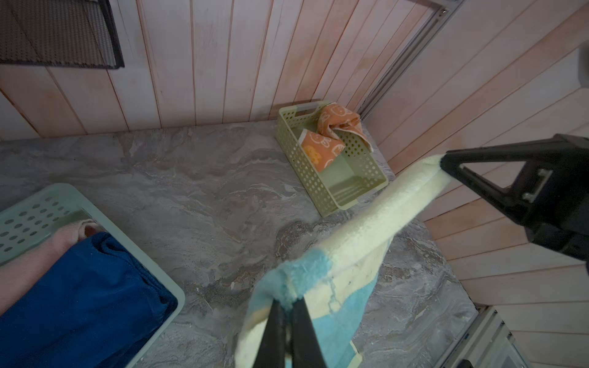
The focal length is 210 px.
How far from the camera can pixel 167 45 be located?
1.202 ft

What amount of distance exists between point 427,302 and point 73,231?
0.763 m

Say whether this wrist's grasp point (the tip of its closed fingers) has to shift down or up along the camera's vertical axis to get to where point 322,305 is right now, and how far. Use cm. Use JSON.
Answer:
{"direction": "down", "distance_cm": 2.3}

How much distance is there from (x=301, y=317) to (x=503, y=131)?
0.737m

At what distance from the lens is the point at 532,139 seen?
0.495 meters

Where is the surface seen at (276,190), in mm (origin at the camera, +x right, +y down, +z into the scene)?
(-32, 4, 526)

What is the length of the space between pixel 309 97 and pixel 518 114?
1.725 ft

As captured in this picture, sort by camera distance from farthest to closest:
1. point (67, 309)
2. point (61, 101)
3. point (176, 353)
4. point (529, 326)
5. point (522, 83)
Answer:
point (529, 326) → point (522, 83) → point (61, 101) → point (176, 353) → point (67, 309)

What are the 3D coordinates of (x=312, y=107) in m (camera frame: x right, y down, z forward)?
(0.069, -0.222, 0.599)

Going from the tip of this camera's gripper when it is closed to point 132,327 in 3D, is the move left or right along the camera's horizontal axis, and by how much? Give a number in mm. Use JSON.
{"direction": "left", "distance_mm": 226}

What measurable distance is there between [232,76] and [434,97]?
0.600 m

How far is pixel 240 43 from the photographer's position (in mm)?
420

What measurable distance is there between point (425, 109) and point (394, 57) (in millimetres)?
186

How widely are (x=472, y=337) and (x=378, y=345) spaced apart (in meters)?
0.313

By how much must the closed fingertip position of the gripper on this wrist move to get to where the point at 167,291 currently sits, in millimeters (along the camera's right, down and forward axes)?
(-183, 95, 220)

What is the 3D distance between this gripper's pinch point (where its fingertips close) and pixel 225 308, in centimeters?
34.6

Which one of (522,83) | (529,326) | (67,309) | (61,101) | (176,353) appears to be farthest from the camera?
(529,326)

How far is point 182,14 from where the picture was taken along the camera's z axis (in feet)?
1.121

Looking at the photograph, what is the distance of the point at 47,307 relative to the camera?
277 millimetres

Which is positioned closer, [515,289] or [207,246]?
[207,246]

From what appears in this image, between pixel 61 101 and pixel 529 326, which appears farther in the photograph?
pixel 529 326

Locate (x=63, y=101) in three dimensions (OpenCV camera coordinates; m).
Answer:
(-0.398, -0.145, 0.364)

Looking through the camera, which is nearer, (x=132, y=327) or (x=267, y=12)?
(x=132, y=327)

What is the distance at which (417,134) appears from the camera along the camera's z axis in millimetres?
699

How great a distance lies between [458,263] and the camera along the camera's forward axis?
2.223 ft

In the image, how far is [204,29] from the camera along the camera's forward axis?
0.373 metres

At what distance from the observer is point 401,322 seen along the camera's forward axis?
494 mm
